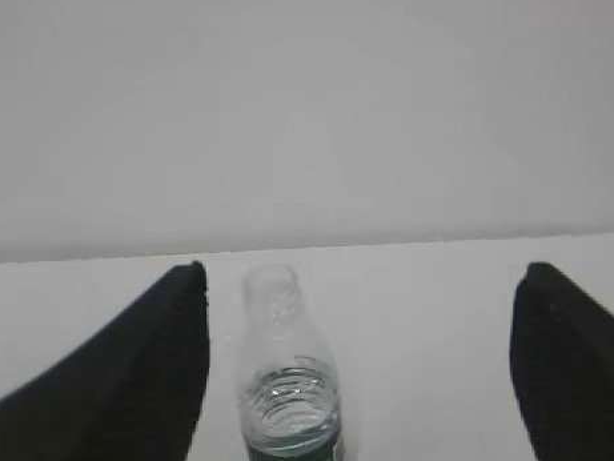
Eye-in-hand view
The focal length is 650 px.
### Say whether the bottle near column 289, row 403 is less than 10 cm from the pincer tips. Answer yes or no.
no

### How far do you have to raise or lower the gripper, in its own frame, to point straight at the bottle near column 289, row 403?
19.2 cm down

